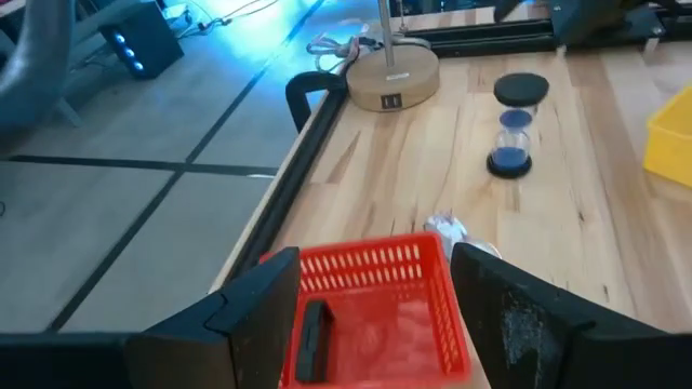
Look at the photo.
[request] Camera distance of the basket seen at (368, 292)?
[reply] Roughly 1.0 ft
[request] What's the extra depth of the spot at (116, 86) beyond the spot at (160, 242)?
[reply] Roughly 5.0 ft
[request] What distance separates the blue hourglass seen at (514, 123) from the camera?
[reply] Roughly 1.1 ft
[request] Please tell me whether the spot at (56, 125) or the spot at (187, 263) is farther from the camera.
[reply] The spot at (56, 125)
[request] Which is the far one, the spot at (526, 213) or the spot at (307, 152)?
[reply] The spot at (307, 152)
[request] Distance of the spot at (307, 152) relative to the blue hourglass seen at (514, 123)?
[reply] Roughly 0.8 ft
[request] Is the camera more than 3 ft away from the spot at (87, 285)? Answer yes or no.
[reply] Yes
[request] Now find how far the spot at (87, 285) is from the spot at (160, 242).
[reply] Roughly 1.2 ft
